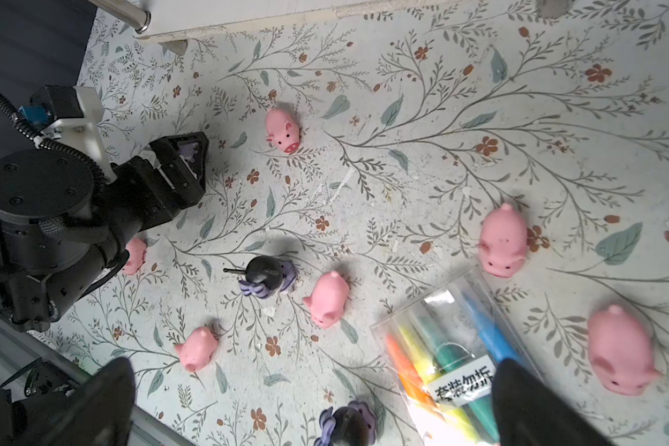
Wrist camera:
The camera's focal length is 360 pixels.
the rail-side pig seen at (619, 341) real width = 0.036m
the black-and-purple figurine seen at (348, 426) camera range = 0.258m
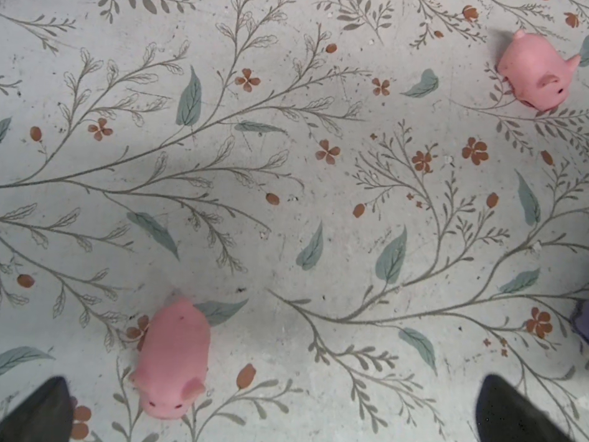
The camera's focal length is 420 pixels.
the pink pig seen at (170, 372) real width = 0.029m
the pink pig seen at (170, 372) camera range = 0.180m
